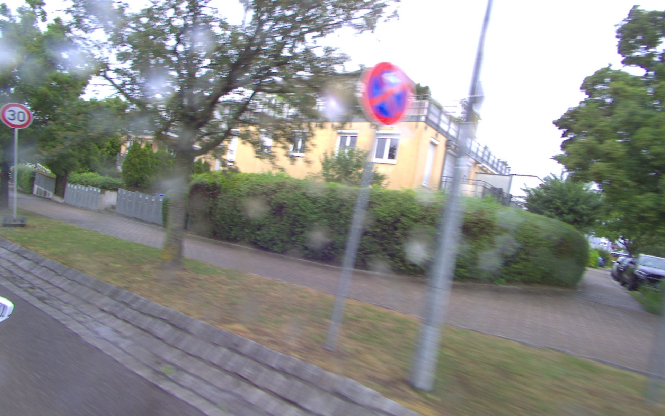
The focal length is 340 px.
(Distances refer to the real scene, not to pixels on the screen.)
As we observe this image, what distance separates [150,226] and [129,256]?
8881 mm

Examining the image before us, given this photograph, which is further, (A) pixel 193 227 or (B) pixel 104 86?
(A) pixel 193 227

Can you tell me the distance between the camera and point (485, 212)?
861 cm

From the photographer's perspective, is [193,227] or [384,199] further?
[193,227]

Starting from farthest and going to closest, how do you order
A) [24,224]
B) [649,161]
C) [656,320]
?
1. [649,161]
2. [24,224]
3. [656,320]

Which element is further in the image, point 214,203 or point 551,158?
point 551,158

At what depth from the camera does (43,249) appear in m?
6.19

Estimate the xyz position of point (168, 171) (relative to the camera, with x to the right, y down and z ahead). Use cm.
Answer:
(-1014, -269, 2096)

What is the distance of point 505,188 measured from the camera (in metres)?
19.9

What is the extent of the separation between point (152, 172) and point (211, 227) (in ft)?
35.0

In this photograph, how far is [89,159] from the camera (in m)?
11.7

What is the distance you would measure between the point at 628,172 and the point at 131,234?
14.0 meters

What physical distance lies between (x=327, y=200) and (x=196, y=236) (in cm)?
583

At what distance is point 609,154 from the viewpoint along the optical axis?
7883mm

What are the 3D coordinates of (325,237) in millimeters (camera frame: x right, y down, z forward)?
(-253, 548, 9459)

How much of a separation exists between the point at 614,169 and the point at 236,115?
8324 mm

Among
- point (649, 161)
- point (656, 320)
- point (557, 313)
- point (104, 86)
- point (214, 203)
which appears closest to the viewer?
point (104, 86)

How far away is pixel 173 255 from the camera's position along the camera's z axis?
553 centimetres

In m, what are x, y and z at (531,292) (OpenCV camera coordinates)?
(4.90, 1.79, 8.46)

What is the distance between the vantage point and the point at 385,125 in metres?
3.27

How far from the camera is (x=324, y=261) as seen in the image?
9.87 metres

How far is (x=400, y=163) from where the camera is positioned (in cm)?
1520

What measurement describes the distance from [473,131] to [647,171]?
8512mm
